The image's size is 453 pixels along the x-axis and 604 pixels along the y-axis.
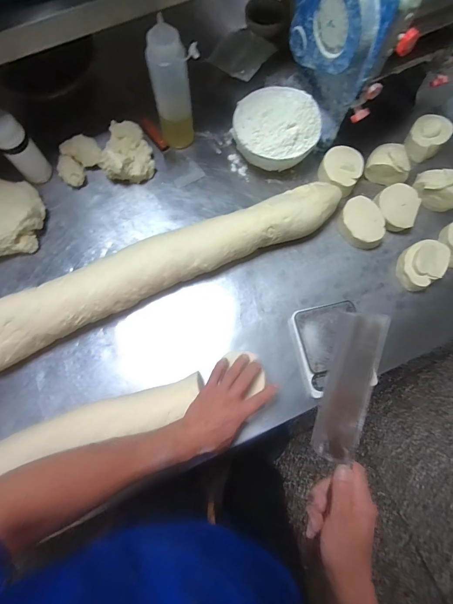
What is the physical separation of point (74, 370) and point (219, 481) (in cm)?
59.1

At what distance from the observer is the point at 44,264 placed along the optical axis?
0.726m

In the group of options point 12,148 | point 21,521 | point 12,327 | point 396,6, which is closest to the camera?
point 21,521

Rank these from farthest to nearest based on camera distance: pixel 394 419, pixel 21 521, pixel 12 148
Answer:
pixel 394 419, pixel 12 148, pixel 21 521

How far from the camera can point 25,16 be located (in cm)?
53.5

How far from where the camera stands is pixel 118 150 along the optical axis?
73.5 centimetres

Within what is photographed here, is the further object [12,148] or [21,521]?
[12,148]

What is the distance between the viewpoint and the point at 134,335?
69.3 cm

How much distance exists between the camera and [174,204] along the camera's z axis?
768 mm

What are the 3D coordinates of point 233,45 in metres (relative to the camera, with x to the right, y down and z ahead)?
(0.019, -0.671, 0.867)

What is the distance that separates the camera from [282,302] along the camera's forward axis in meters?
0.715

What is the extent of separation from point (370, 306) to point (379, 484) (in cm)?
109.9

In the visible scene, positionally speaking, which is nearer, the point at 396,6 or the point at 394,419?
the point at 396,6

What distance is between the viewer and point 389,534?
1372 mm

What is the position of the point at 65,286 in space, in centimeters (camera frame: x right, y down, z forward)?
(-30.1, -3.0, 62.1)

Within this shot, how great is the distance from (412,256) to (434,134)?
0.322m

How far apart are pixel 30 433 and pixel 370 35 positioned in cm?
88.3

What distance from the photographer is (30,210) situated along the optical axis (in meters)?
0.700

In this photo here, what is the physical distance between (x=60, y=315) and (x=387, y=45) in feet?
2.397

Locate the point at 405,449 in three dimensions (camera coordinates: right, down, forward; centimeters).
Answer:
(78.5, 64.6, 145.2)

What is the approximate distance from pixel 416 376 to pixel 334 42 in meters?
1.411

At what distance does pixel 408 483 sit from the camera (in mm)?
1427

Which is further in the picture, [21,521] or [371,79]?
[371,79]
